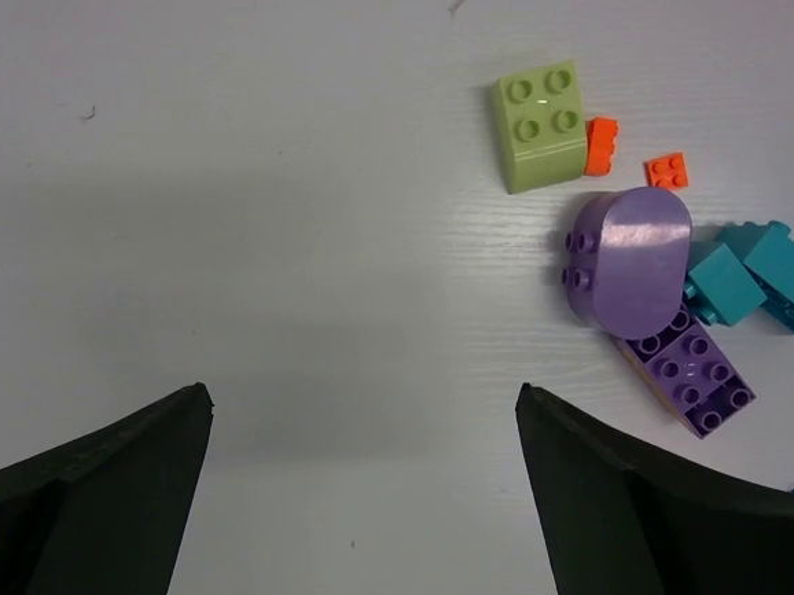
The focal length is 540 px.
Looking at the image, is the lime green lego at (537,102) to the left or to the right of the gripper's fingertips?
Right
Is the purple brick at (680,363) located right or left of the gripper in the camera view?
Right
In the image, should the purple brick at (680,363) move up or down to reach the lime green lego at (537,102)?
Up
